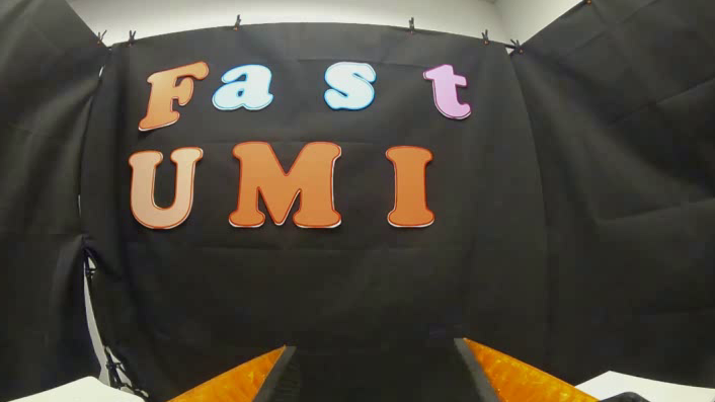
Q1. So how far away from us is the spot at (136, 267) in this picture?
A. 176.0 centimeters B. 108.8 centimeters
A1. B

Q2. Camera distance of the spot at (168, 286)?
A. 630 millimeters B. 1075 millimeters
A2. B

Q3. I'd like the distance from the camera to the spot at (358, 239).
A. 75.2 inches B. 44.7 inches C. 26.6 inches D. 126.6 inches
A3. B

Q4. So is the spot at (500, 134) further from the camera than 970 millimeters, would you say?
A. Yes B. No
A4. A

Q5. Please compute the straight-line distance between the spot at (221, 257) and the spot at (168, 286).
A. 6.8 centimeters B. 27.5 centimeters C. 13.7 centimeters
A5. B

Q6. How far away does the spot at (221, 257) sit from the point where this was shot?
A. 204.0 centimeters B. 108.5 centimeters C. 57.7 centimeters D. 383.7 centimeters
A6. B

